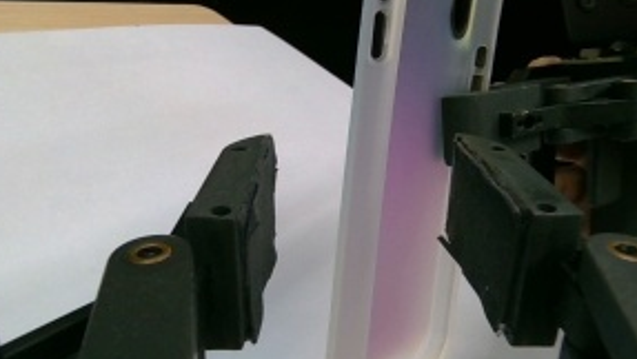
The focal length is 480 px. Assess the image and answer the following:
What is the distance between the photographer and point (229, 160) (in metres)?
0.102

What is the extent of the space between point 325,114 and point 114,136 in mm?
223

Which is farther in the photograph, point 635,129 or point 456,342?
point 456,342

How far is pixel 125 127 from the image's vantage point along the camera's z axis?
352 millimetres

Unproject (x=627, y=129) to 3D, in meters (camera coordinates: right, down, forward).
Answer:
(0.125, -0.020, 0.190)

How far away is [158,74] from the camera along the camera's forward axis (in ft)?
1.410

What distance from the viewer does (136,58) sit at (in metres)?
0.435

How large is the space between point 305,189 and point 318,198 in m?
0.013

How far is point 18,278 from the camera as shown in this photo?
23.1 centimetres

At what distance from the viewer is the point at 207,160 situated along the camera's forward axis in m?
0.359

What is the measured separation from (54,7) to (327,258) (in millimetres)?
391

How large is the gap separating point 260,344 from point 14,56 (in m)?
0.291

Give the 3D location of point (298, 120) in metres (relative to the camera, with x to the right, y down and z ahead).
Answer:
(-0.019, -0.057, 0.465)

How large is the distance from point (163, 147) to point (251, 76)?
0.581ft

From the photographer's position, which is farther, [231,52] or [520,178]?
[231,52]

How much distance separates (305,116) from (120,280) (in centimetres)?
41.5

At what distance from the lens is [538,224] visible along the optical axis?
0.076 meters

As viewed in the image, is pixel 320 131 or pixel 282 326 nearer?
pixel 282 326

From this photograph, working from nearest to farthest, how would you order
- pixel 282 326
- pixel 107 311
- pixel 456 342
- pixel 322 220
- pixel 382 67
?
pixel 107 311 → pixel 382 67 → pixel 282 326 → pixel 456 342 → pixel 322 220

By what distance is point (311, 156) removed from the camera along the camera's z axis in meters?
0.423

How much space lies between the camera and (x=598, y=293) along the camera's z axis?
67 millimetres

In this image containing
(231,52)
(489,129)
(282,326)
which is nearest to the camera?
(489,129)

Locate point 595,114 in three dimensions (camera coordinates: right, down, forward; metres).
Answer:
(0.109, -0.026, 0.184)
